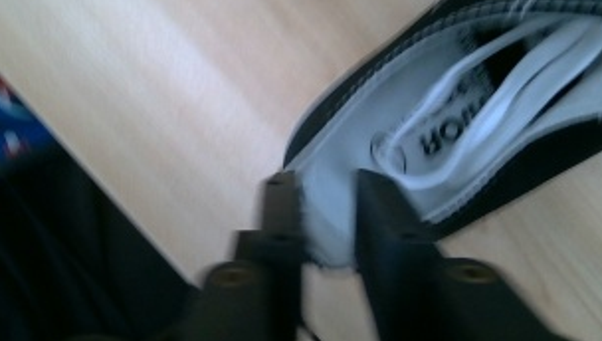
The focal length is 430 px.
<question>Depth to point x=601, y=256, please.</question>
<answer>175 mm</answer>
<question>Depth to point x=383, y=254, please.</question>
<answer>78 mm</answer>
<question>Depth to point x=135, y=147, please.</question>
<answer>199 mm</answer>
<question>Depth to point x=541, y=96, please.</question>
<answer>137 mm</answer>
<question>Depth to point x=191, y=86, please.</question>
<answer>191 mm</answer>
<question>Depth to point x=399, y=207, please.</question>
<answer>89 mm</answer>
